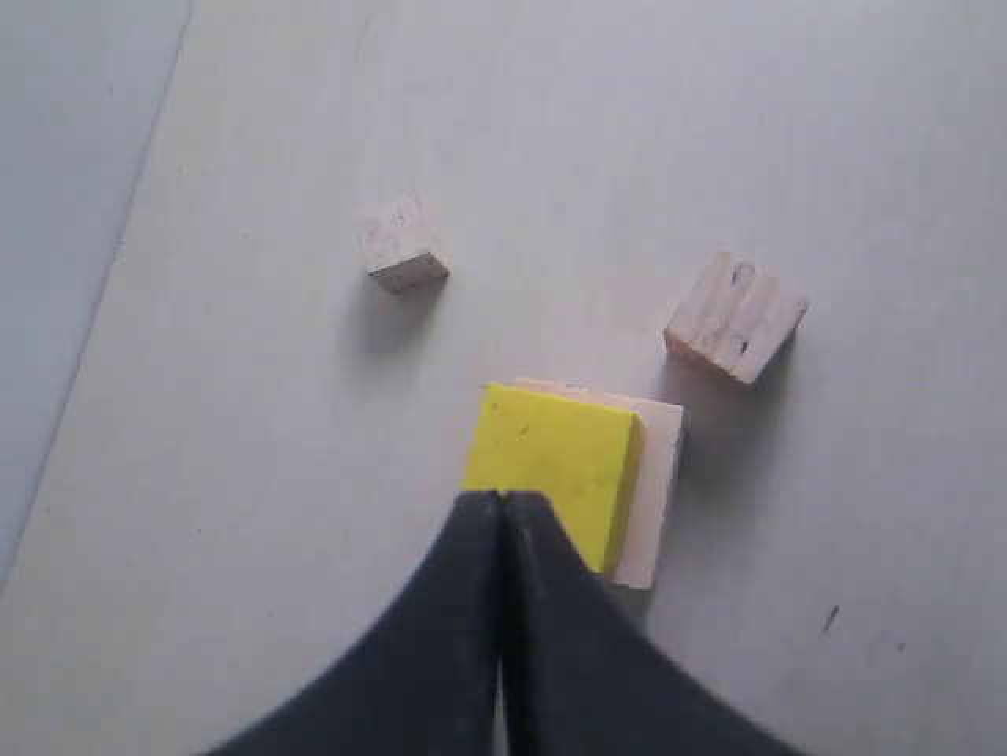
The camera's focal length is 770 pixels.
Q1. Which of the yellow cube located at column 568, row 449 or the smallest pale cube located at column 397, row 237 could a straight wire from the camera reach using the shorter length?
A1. the yellow cube

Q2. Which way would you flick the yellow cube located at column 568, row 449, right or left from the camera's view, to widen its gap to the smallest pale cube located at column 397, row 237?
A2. right

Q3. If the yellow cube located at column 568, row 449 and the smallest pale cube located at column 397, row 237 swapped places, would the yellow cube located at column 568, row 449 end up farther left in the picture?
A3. yes

